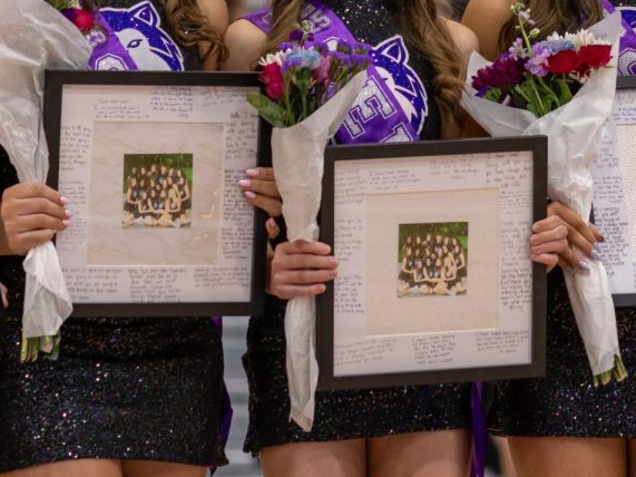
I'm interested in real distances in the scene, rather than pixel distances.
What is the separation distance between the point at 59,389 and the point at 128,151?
1.33 feet

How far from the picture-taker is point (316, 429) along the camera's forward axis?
5748 millimetres

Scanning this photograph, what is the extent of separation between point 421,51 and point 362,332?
0.60m

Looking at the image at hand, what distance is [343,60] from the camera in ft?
18.0

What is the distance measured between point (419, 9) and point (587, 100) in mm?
481

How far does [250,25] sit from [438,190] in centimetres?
61

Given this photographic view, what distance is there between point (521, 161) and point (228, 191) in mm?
489

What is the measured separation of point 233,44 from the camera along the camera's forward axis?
6.05 metres

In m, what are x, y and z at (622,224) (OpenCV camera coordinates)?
(0.52, -0.02, 5.89)

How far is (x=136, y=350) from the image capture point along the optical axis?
5.74 meters

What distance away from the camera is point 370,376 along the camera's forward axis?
5.58m

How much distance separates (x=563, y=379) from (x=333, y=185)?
0.58m

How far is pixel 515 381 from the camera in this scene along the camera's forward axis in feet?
19.5

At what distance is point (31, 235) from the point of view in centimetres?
548

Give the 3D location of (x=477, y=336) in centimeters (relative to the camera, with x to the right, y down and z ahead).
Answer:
(26, 16, 568)

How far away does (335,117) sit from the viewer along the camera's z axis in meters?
5.47

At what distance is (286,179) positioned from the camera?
18.1 ft

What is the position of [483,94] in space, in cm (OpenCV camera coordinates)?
(28, -24, 583)
